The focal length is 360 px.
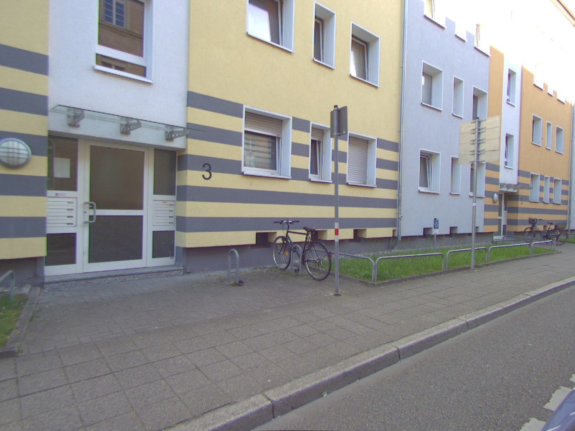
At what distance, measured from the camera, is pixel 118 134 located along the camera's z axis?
589cm

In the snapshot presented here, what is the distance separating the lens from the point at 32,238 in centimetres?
516

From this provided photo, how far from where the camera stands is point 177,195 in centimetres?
688

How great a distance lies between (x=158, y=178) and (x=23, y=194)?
6.89 ft

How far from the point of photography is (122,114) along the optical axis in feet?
19.3

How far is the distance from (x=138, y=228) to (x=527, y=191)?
17.4 metres

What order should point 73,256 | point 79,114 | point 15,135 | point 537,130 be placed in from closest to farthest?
1. point 15,135
2. point 79,114
3. point 73,256
4. point 537,130

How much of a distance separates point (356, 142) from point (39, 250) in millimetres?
7658

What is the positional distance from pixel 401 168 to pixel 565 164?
1523 cm

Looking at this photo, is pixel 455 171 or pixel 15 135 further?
pixel 455 171

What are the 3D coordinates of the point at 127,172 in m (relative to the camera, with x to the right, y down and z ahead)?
(-3.60, -0.93, 8.15)

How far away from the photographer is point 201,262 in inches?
274

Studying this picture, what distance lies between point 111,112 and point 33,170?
1388mm

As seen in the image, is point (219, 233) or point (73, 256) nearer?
point (73, 256)

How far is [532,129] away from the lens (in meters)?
16.8

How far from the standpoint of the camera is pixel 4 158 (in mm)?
4906

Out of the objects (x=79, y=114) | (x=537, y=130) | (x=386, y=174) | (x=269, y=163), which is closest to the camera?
(x=79, y=114)

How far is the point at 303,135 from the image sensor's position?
8.31 metres

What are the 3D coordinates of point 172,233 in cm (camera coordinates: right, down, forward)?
(-221, 34, 692)

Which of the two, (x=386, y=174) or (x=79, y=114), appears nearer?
(x=79, y=114)

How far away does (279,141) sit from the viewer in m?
8.40

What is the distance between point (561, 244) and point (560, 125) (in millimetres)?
8485

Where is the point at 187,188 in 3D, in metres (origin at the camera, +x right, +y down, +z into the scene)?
(-1.83, -0.48, 6.59)
